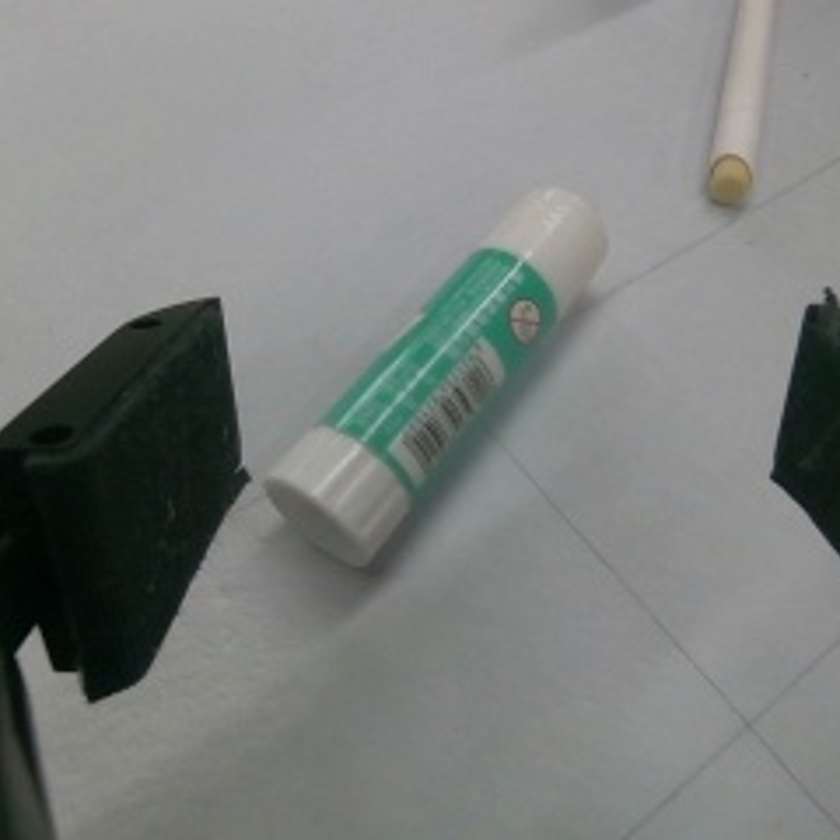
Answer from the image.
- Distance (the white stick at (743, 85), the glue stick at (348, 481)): 7 in
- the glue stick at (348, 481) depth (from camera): 5 in
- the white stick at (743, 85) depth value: 9 in
